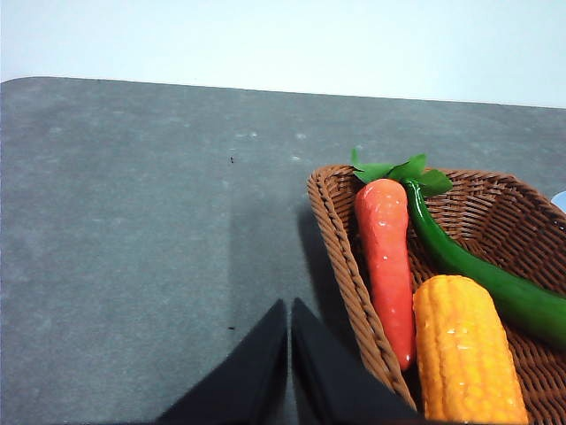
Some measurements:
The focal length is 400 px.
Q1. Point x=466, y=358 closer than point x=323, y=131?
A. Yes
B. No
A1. A

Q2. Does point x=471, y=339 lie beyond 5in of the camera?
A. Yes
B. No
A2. A

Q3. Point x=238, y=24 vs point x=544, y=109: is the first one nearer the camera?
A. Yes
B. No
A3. A

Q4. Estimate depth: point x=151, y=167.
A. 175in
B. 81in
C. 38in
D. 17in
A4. D

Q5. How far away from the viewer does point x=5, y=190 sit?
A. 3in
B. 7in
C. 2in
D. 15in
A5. D

